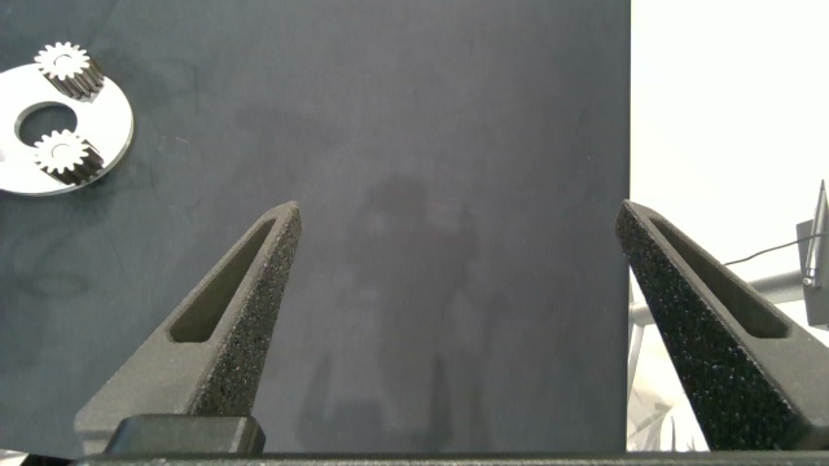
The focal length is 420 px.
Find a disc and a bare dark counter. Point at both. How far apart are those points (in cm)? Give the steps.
Disc: pixel (115, 130), depth ~ 39.2 cm
Bare dark counter: pixel (428, 154), depth ~ 46.3 cm
Offset in the image plane ~ 29.5 cm
Depth offset = 46.3 - 39.2 = 7.1 cm
Distance = sqrt(offset in the image plane**2 + depth offset**2) = sqrt(29.5**2 + 7.1**2) = 30.3 cm
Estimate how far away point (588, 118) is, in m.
0.52
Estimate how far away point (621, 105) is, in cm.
53.8
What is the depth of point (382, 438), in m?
0.37
